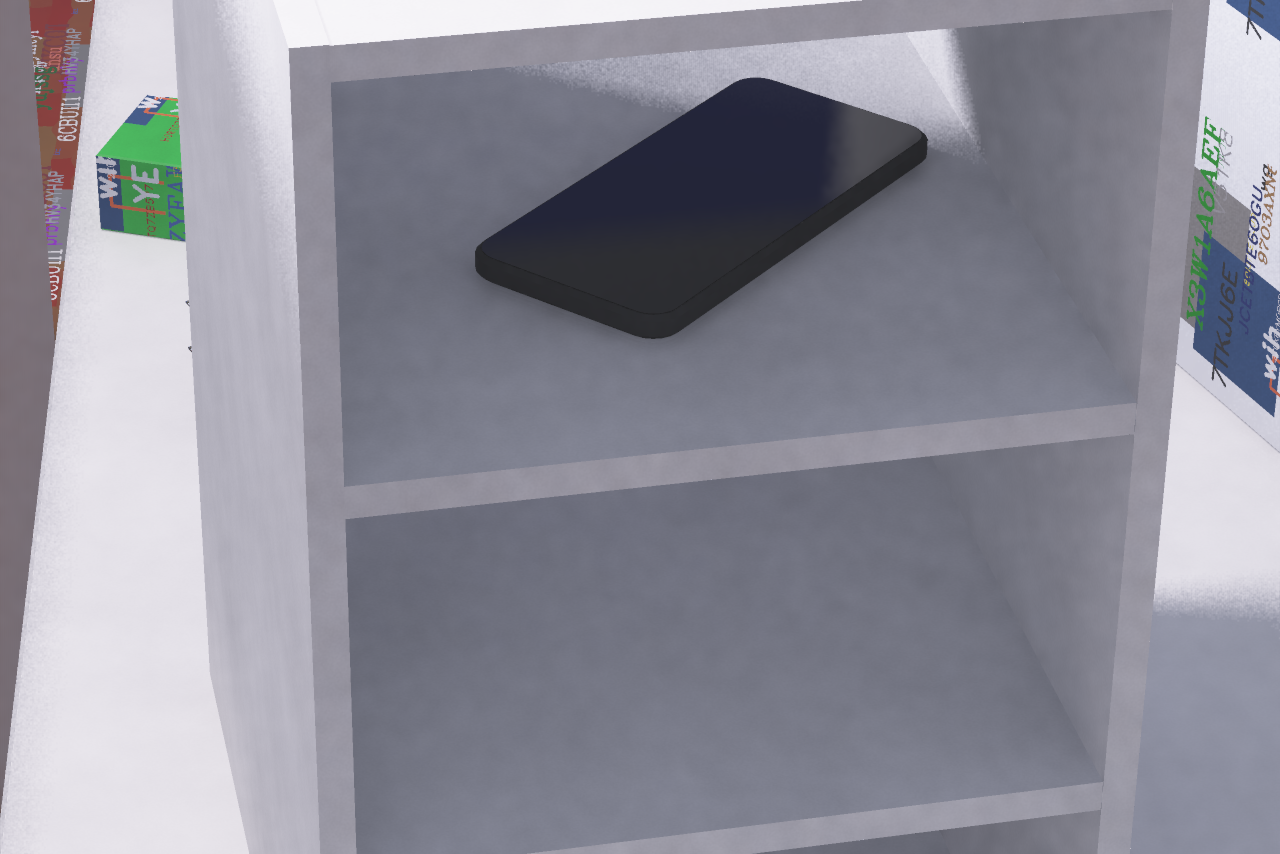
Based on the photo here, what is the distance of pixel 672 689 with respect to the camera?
4.080 feet

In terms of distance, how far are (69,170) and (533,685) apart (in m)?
2.048

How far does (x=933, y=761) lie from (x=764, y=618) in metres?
0.091

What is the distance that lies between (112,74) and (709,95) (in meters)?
0.692

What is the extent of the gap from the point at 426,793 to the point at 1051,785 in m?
0.189

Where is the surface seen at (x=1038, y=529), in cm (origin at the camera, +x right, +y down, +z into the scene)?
(12.5, 3.2, 124.5)

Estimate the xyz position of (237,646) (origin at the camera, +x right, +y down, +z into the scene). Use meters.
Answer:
(-0.138, 0.075, 1.364)

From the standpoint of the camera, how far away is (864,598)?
1288 mm

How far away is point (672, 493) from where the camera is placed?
1341 mm

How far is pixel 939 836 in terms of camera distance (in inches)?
55.15

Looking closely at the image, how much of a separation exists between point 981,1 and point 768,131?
0.209 m

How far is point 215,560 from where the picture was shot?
1.418 m

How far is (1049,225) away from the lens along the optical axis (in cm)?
120.0

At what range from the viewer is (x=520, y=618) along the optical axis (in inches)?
50.24

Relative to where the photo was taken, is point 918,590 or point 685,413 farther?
point 918,590

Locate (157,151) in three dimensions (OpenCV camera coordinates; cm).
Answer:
(-21.5, -12.3, 177.7)

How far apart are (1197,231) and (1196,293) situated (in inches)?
1.11

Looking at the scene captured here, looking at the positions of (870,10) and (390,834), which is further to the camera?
(390,834)

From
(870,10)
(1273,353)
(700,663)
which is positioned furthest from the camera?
(1273,353)

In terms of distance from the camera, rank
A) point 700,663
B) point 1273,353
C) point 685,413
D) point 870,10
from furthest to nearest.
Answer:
1. point 1273,353
2. point 700,663
3. point 685,413
4. point 870,10

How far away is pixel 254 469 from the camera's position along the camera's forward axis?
1233mm

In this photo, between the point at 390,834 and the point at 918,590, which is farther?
the point at 918,590

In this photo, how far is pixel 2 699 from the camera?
2475 mm
